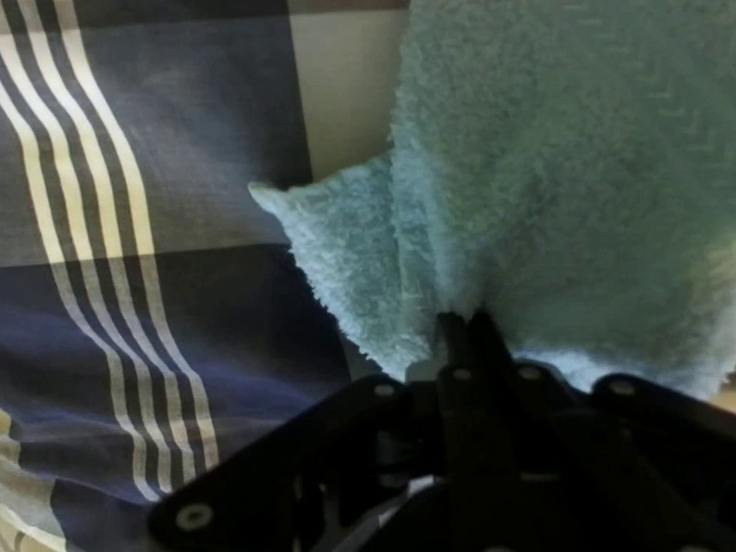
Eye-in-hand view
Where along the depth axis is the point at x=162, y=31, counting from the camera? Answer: Roughly 161 millimeters from the viewpoint.
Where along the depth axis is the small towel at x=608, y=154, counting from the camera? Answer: Roughly 147 millimeters from the viewpoint.
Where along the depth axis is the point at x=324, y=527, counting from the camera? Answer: Roughly 102 millimeters from the viewpoint.
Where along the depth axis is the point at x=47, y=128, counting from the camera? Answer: Roughly 173 millimeters from the viewpoint.
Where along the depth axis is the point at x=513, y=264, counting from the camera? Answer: Roughly 157 millimeters from the viewpoint.
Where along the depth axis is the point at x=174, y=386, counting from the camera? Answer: Roughly 214 millimeters from the viewpoint.
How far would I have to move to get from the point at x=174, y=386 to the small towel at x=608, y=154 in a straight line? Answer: Straight line: 169 millimeters.
